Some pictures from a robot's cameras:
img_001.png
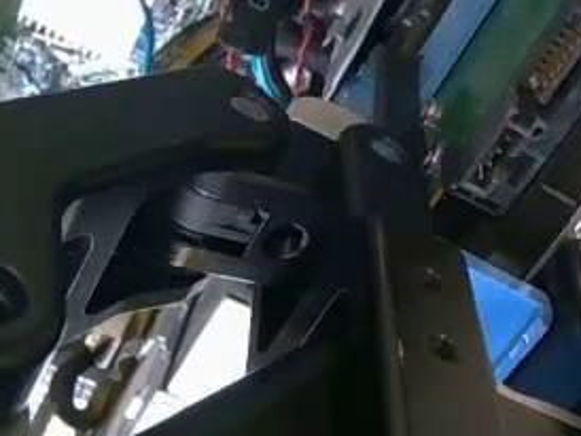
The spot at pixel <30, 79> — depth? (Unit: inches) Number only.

14.8

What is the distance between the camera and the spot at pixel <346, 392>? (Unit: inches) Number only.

3.3

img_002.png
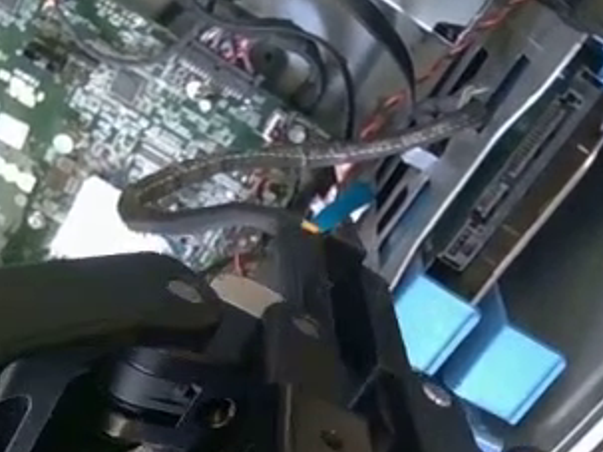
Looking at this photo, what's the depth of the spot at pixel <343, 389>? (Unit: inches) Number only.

4.3

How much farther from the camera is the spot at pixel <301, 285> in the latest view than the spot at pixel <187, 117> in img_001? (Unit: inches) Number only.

1.3

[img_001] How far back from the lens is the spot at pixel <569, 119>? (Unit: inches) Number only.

5.0

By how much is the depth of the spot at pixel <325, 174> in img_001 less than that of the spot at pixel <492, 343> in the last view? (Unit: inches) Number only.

4.1

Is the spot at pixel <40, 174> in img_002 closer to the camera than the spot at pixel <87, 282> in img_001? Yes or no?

no

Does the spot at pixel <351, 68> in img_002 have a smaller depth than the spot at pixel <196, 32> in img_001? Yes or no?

no

